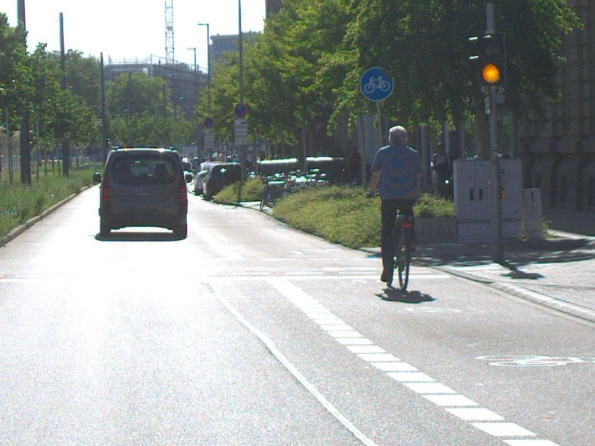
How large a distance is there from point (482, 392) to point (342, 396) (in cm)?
97

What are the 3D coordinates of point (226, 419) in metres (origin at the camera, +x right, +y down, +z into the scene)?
(-0.40, 1.12, 12.76)

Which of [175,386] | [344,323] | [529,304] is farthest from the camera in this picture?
[529,304]

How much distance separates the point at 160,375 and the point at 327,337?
141 inches

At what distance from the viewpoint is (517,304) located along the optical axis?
22416 mm

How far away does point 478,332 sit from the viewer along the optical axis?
18943mm

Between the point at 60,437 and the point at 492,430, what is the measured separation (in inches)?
95.1

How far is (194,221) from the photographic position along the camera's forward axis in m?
44.9

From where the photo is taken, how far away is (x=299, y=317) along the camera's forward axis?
67.3 feet

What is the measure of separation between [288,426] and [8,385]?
8.70 ft

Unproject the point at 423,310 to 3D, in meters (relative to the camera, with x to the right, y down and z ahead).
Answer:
(1.21, 0.84, 21.66)

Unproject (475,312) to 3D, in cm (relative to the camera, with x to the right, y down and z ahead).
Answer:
(169, 84, 2143)

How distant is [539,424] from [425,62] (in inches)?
1068

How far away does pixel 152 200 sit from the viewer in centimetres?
4410

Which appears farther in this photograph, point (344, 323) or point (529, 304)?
point (529, 304)

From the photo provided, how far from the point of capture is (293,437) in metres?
12.0

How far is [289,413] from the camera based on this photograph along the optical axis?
513 inches

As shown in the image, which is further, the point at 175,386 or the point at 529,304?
the point at 529,304

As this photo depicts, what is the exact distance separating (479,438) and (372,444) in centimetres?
70

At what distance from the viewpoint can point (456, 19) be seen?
136 feet

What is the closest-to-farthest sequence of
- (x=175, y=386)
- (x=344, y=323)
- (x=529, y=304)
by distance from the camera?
(x=175, y=386)
(x=344, y=323)
(x=529, y=304)

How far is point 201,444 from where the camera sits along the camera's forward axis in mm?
11649
